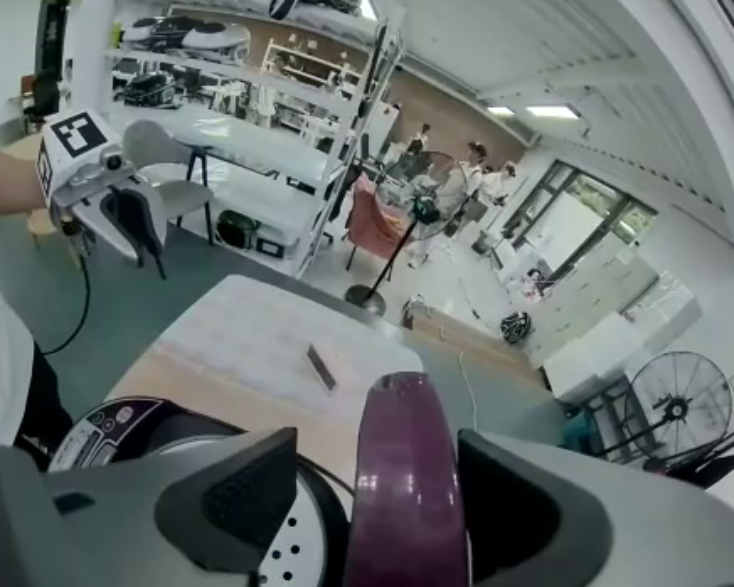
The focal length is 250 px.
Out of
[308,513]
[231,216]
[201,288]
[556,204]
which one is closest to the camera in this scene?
[308,513]

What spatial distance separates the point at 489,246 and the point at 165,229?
5498 millimetres

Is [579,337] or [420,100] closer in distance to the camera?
[579,337]

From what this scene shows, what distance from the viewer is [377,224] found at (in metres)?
2.303

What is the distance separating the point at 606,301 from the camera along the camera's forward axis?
2.056 metres

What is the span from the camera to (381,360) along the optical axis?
695mm

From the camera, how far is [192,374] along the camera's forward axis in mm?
462

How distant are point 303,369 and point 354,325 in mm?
221

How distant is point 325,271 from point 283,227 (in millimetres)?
916

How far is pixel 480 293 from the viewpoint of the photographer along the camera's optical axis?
3633 millimetres

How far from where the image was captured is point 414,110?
16.310ft

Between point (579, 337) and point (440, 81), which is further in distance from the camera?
point (440, 81)

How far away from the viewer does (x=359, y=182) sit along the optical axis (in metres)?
2.302

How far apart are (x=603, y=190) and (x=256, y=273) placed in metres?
5.019

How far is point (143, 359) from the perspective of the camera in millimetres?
430

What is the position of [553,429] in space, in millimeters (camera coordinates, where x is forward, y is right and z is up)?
(1822, 1702, -1233)

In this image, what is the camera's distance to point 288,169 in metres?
1.391

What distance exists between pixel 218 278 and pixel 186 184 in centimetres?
64.5

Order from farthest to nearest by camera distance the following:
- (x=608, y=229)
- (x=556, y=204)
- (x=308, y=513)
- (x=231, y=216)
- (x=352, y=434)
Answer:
(x=556, y=204) → (x=608, y=229) → (x=231, y=216) → (x=352, y=434) → (x=308, y=513)

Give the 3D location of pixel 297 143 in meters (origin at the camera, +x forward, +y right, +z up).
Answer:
(1.764, -0.528, 1.132)

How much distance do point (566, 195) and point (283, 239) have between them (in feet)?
16.299

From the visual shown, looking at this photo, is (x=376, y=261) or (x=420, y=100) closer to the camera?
(x=376, y=261)

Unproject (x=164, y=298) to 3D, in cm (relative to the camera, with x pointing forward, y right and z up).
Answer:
(131.4, -121.7, -1.5)
